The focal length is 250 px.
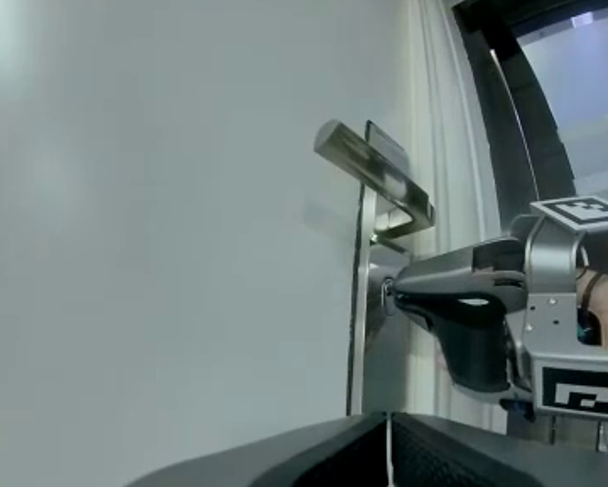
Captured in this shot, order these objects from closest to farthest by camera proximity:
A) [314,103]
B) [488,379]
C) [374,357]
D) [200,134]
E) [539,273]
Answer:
[539,273]
[488,379]
[200,134]
[374,357]
[314,103]

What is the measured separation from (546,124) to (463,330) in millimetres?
788

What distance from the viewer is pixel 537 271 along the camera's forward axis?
10.0 centimetres

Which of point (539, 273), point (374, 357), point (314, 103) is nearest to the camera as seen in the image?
point (539, 273)

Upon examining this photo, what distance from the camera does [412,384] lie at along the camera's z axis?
8.36 inches

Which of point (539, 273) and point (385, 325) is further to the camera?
point (385, 325)

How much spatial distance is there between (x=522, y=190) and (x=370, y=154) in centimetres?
60.1

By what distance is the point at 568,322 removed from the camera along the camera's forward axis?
7.5 centimetres

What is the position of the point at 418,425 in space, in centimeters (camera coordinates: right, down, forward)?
(3.9, 6.9, 7.4)

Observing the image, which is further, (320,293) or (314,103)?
(314,103)

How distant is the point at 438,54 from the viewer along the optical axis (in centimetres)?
42.4

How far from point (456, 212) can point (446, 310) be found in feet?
0.58

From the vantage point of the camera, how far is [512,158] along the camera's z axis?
537 mm

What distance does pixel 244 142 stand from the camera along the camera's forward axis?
7.78 inches

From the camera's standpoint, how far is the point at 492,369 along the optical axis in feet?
0.40

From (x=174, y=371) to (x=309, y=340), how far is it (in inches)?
3.68

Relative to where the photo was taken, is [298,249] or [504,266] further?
[298,249]

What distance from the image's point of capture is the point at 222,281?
0.17m

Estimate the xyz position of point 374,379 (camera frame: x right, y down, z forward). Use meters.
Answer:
(0.055, 0.117, 0.194)

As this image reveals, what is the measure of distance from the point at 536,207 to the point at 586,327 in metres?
0.10

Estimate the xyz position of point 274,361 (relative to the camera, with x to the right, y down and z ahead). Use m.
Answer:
(-0.023, 0.078, 0.166)

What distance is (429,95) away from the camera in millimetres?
356

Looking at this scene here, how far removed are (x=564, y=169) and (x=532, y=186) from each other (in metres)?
0.10
